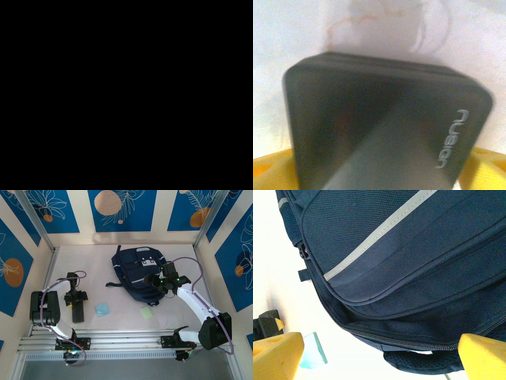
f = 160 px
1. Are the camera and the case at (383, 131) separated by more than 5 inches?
no
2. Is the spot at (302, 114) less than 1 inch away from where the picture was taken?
no
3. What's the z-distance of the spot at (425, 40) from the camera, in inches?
3 inches
